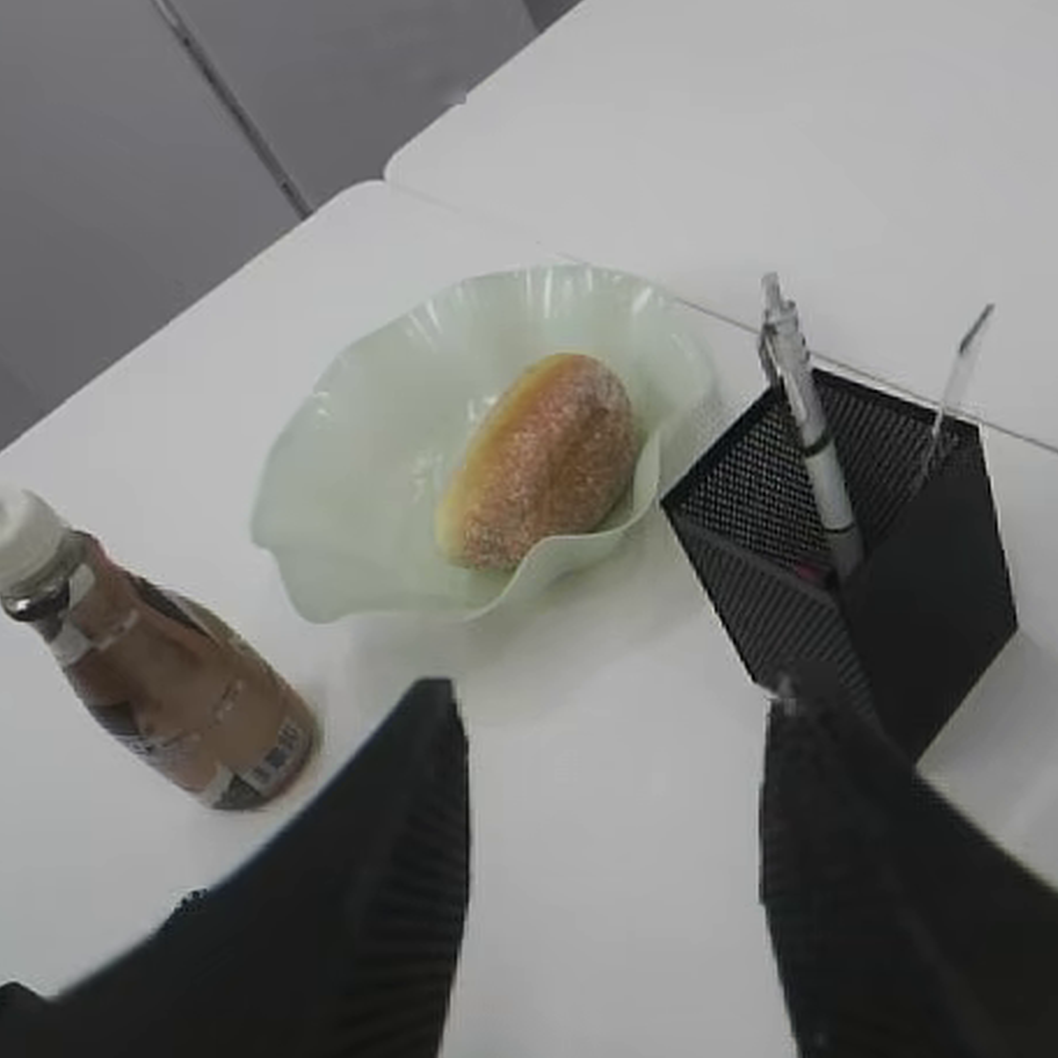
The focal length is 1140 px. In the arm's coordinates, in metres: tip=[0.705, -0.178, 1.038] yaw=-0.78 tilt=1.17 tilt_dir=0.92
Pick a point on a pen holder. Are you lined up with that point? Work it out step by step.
Pen holder: pixel (910, 629)
Going straight down, the gripper lands: below the image
Offset right in the image: about 0.037 m
Offset up in the image: about 0.131 m
Image right, in the arm's axes = (cos(yaw), sin(yaw)) = (cos(-0.78), sin(-0.78)) = (0.711, -0.703)
Image up, in the arm's axes = (-sin(yaw), cos(yaw)) = (0.703, 0.711)
Move = offset right * image right + offset up * image up = 0.037 * (0.711, -0.703) + 0.131 * (0.703, 0.711) = (0.118, 0.067) m
Goal = tip + move = (0.705, -0.178) + (0.118, 0.067) = (0.823, -0.111) m
Length of the move = sqrt(0.118^2 + 0.067^2) = 0.136 m
Lined up (within 0.02 m)? 0.136 >= 0.02, so no
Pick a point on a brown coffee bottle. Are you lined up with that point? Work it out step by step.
Brown coffee bottle: pixel (158, 669)
Going straight down, the gripper lands: below the image
Offset right in the image: about -0.229 m
Offset up in the image: about 0.165 m
Image right, in the arm's axes = (cos(yaw), sin(yaw)) = (cos(-0.78), sin(-0.78)) = (0.711, -0.703)
Image up, in the arm's axes = (-sin(yaw), cos(yaw)) = (0.703, 0.711)
Move = offset right * image right + offset up * image up = -0.229 * (0.711, -0.703) + 0.165 * (0.703, 0.711) = (-0.047, 0.278) m
Goal = tip + move = (0.705, -0.178) + (-0.047, 0.278) = (0.658, 0.100) m
Length of the move = sqrt((-0.047)^2 + 0.278^2) = 0.282 m
Lined up (within 0.02 m)? 0.282 >= 0.02, so no
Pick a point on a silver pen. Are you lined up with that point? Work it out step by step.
Silver pen: pixel (783, 344)
Going straight down, the gripper lands: below the image
Offset right in the image: about 0.017 m
Offset up in the image: about 0.209 m
Image right, in the arm's axes = (cos(yaw), sin(yaw)) = (cos(-0.78), sin(-0.78)) = (0.711, -0.703)
Image up, in the arm's axes = (-sin(yaw), cos(yaw)) = (0.703, 0.711)
Move = offset right * image right + offset up * image up = 0.017 * (0.711, -0.703) + 0.209 * (0.703, 0.711) = (0.159, 0.137) m
Goal = tip + move = (0.705, -0.178) + (0.159, 0.137) = (0.864, -0.041) m
Length of the move = sqrt(0.159^2 + 0.137^2) = 0.210 m
Lined up (within 0.02 m)? 0.210 >= 0.02, so no
